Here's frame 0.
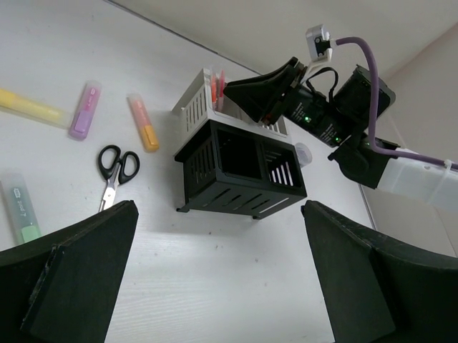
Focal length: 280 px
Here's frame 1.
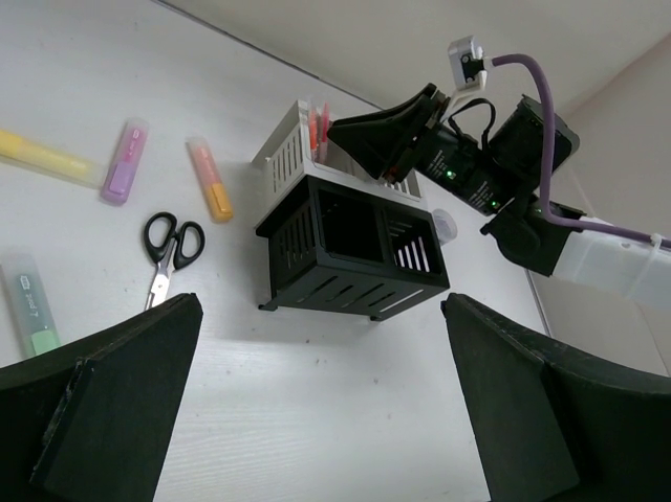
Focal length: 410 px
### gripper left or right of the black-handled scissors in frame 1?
right

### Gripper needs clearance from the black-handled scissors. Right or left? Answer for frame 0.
right

